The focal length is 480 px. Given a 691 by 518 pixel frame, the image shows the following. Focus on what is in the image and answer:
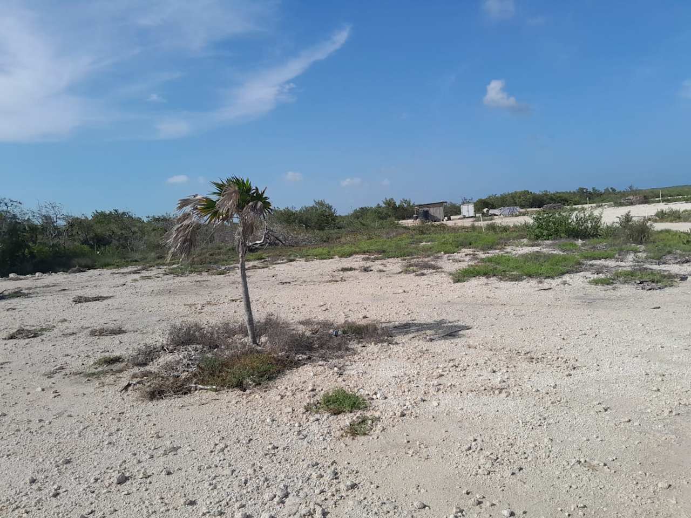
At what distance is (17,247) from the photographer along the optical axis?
21688 millimetres

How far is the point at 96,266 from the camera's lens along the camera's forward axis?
73.9ft

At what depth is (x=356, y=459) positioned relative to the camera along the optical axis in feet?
13.0

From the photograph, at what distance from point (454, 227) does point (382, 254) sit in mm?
12926

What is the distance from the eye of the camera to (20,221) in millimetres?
23516

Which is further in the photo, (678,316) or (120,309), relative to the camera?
(120,309)

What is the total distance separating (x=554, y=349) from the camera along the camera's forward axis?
21.0 feet

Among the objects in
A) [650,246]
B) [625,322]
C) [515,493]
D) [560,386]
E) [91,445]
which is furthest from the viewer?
[650,246]

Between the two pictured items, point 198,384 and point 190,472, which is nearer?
point 190,472

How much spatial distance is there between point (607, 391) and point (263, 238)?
468cm

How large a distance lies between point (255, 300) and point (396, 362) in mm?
5952

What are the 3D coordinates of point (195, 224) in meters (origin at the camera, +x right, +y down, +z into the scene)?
(-2.12, -0.49, 6.75)

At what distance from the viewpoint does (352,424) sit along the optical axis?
15.0ft

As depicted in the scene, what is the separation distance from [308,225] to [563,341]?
32.7 metres

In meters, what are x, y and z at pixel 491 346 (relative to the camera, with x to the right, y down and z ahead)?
(2.04, 1.22, 6.68)

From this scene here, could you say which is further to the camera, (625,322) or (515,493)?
(625,322)

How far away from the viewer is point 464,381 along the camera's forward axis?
5.46 m

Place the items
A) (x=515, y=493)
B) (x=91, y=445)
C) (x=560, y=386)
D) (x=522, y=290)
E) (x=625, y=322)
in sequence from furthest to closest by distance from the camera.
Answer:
(x=522, y=290), (x=625, y=322), (x=560, y=386), (x=91, y=445), (x=515, y=493)

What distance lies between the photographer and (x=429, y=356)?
21.0 ft

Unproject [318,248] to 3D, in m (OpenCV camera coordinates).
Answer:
(-1.39, -0.54, 24.30)

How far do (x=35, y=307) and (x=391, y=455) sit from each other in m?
11.3

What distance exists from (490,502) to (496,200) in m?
60.7

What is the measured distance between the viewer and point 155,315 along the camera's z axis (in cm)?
1026
